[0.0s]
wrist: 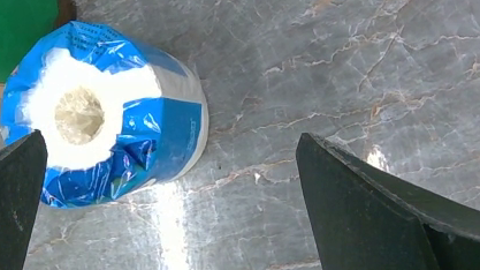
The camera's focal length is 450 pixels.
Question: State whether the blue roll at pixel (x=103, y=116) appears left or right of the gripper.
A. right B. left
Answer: B

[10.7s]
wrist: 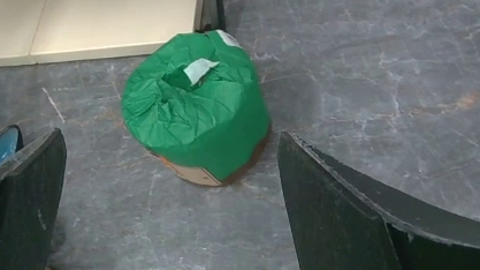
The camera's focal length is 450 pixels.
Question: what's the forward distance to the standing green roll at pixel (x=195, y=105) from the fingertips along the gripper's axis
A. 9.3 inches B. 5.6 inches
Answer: B

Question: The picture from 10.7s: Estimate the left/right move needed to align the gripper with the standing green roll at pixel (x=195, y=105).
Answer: 0.8 inches right

